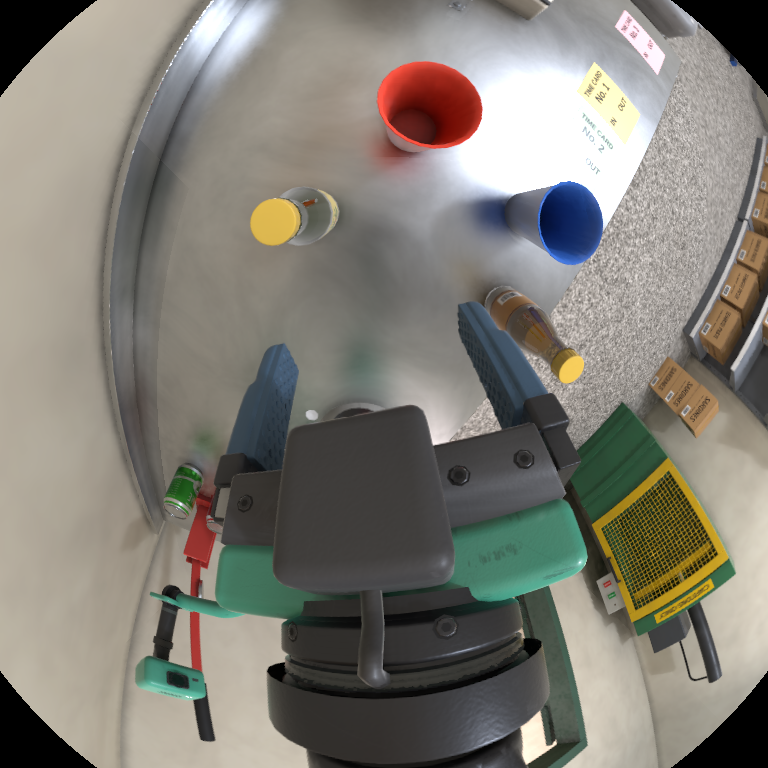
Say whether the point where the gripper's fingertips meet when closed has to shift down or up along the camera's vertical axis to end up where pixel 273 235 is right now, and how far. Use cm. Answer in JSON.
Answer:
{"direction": "up", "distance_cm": 6.9}

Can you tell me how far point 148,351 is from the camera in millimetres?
359

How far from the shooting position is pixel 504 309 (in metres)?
0.302

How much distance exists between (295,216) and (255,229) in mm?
26

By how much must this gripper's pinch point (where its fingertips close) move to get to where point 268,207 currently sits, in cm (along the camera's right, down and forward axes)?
(-6.3, -8.3, 1.2)

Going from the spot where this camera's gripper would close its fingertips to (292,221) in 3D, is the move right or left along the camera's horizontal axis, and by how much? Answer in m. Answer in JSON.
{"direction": "left", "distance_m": 0.049}

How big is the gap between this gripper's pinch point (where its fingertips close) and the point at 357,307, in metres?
0.242

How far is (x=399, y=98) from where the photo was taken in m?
0.181

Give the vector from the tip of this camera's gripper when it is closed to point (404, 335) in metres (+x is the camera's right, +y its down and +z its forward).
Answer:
(0.032, -0.044, 0.255)

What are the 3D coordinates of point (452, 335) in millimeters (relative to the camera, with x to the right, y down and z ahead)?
(94, -67, 385)

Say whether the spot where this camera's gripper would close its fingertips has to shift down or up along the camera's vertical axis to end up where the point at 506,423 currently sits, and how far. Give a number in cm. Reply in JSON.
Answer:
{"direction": "down", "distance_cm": 3.2}

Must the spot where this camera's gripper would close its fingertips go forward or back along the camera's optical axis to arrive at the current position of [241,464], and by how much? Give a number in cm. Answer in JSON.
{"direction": "back", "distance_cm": 4.9}

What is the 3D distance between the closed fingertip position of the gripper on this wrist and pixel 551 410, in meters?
0.081

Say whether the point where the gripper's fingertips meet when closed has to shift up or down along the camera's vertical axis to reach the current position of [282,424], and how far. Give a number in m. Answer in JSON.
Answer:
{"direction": "down", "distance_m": 0.036}

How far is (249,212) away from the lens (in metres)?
0.271

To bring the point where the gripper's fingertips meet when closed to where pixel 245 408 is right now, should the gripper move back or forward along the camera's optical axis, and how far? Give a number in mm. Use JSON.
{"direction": "back", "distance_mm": 31}

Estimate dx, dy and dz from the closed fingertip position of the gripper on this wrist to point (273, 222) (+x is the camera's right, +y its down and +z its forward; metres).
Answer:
(-0.061, -0.075, 0.018)

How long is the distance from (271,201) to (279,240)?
2.5cm

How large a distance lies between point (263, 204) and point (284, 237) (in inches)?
0.99

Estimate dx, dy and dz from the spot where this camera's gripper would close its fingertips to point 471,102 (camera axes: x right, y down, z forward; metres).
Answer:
(0.078, -0.216, 0.026)
